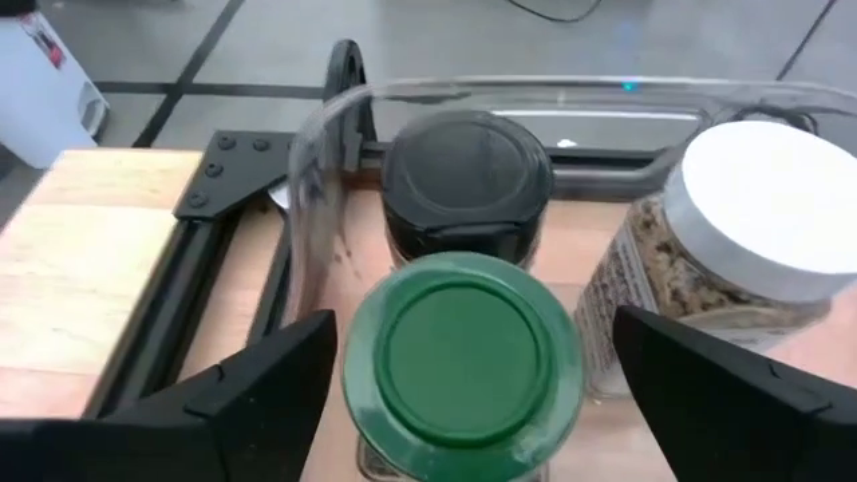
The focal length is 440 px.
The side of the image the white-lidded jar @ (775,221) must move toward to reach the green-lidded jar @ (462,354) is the left.
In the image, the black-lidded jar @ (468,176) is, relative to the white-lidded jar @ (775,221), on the left.
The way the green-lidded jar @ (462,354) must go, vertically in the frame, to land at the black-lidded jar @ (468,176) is up.
